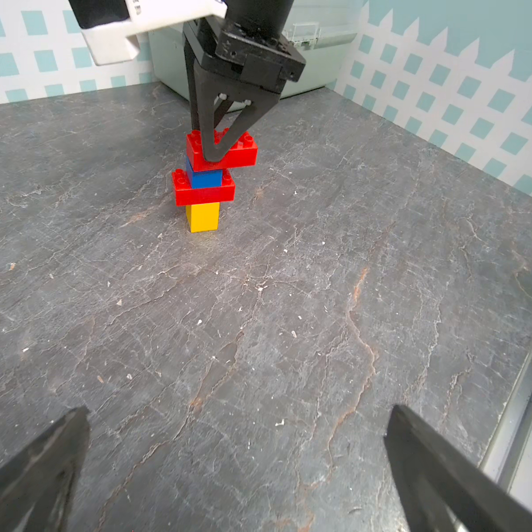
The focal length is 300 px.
What two moves in the plane normal to the approach direction would put the TCP in line with the top red brick located at x=243, y=154?
(a) 0.3 in right, then 1.7 in down
(b) 0.3 in right, then 1.7 in up
-> b
Report fingertip-to-blue brick located at x=203, y=178 range.
(a) 9.6 in
(b) 13.7 in
(c) 28.2 in
(d) 19.7 in
-> a
Going 5 in along the direction the fingers point: short of the top red brick located at x=243, y=154 still?
(a) Yes
(b) No
-> a
